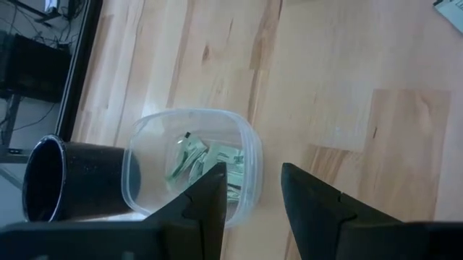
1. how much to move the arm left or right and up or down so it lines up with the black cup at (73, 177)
Left by 16.6 centimeters and down by 6.2 centimeters.
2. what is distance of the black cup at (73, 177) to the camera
Around 22.5 centimeters.
